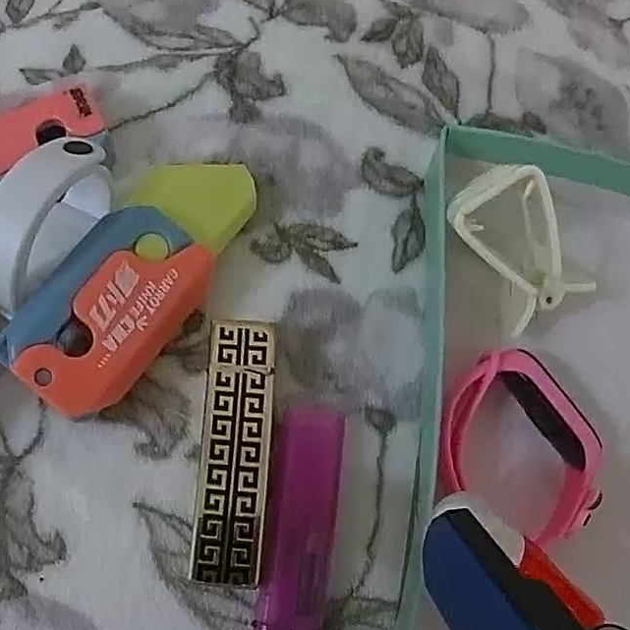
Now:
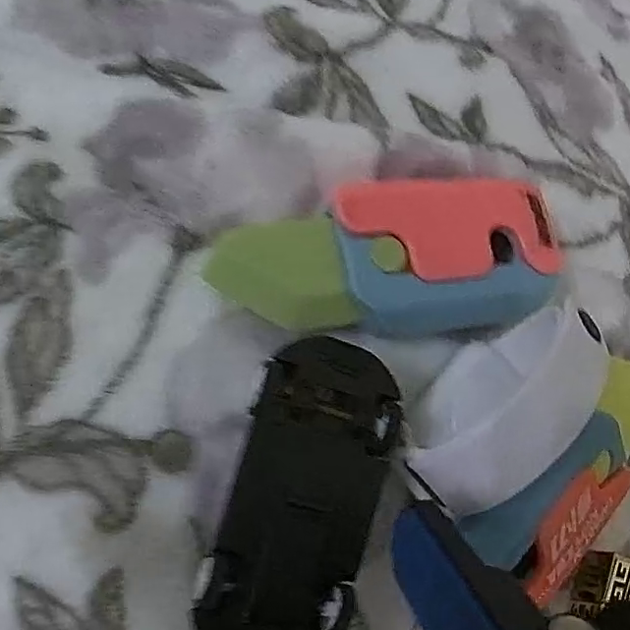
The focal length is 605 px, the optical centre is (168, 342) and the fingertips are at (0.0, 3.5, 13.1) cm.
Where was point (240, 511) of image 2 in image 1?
out of view
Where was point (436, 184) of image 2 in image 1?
[2, 117]
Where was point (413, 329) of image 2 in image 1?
out of view
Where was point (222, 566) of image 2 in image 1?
out of view
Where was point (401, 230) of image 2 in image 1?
out of view
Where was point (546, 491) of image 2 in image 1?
[68, 276]
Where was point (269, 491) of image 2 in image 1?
out of view
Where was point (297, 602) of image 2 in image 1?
out of view
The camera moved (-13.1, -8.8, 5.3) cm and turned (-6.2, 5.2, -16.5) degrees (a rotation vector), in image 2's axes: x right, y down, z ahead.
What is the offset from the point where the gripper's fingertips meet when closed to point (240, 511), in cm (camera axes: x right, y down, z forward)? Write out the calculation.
Same point in image 1: out of view, so can't triangulate
Estimated depth ≈ 12.6 cm
Right of the camera = (x − centre x) × depth ÷ focal length = (240 − 168) × 12.6 ÷ 605 = 1.5 cm
Down from the camera = (y − centre y) × depth ÷ focal length = (511 − 342) × 12.6 ÷ 605 = 3.5 cm
From the fingertips = (right, down, depth) − fingertips = (1.5, 3.5, 12.6) − (0.0, 3.5, 13.1) = (1.5, 0.0, -0.5) cm
Between the fingers? yes
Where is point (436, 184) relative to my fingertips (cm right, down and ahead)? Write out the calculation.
Same point in image 1: (2, 117)
Lens distortion: too large to triangulate
Estimated depth ≈ 15.4 cm
Right of the camera ≈ 7.5 cm
Down from the camera ≈ -4.4 cm
From the fingertips = (right, down, depth) − fingertips = (7.5, -4.4, 15.4) − (0.0, 3.5, 13.1) = (7.5, -7.9, 2.3) cm
Between the fingers? no
